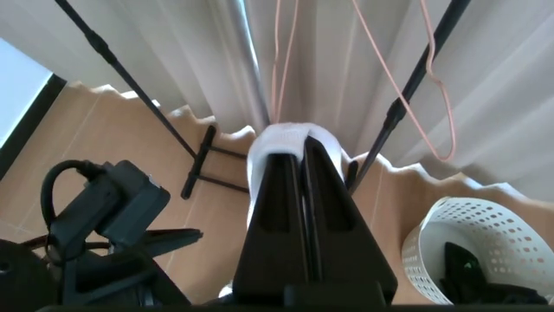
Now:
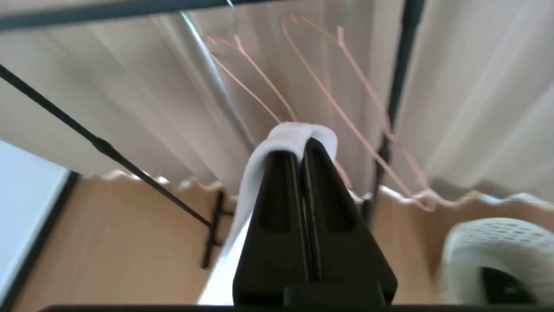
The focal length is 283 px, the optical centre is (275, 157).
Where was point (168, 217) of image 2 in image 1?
[155, 143]
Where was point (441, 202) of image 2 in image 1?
[425, 178]
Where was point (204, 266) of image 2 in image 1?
[185, 196]
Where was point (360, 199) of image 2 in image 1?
[351, 159]
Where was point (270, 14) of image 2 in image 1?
out of view
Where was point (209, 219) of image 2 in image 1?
[197, 152]
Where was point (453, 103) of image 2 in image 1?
[476, 75]
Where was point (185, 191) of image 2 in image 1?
[175, 120]
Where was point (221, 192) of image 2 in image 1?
[213, 128]
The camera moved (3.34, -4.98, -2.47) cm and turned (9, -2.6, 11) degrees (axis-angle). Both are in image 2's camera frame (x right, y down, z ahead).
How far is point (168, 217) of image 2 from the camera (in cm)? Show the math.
In image 1: (155, 143)
Lens distortion: small
Without the rotation = (155, 143) rotated by (-9, 2.6, -11) degrees = (172, 209)
Parallax in y = 209 - 217 = -8 px, too small to triangulate
Estimated depth ≈ 158.3 cm
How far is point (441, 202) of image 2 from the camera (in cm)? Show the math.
In image 1: (425, 178)
Lens distortion: small
Without the rotation = (425, 178) rotated by (-9, 2.6, -11) degrees = (450, 193)
Parallax in x = 450 - 441 = 9 px, too small to triangulate
Estimated depth ≈ 130.7 cm
